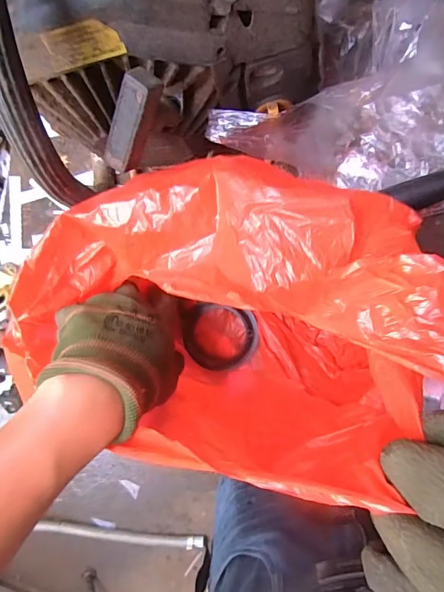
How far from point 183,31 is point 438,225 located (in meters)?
0.280

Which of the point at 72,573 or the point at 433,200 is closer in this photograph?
the point at 433,200

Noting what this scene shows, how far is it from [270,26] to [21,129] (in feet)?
0.574

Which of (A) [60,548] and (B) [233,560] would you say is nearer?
(B) [233,560]

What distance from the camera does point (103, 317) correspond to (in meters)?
0.313

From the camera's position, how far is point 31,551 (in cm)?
138.7

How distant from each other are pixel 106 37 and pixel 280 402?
0.309 m

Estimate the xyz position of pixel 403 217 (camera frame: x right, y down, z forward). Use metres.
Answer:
(0.111, -0.048, 0.253)

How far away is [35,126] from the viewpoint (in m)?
0.250

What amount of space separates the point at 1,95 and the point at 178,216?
12.0cm

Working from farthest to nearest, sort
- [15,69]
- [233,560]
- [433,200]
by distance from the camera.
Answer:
[233,560], [433,200], [15,69]

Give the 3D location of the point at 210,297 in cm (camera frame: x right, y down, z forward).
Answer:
(-0.7, 0.1, 26.3)

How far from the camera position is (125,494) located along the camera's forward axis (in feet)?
4.467

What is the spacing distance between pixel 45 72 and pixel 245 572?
517 millimetres

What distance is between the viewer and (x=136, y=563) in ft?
4.289

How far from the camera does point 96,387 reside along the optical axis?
264mm

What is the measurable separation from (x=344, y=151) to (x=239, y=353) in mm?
225

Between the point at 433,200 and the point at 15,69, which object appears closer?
the point at 15,69

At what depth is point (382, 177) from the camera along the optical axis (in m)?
0.398

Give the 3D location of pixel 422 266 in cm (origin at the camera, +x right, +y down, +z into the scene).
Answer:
(8.0, -1.2, 16.5)

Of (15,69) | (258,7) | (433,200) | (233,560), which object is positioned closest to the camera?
(15,69)

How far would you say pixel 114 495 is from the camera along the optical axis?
1360mm

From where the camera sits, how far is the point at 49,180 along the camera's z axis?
0.283 m
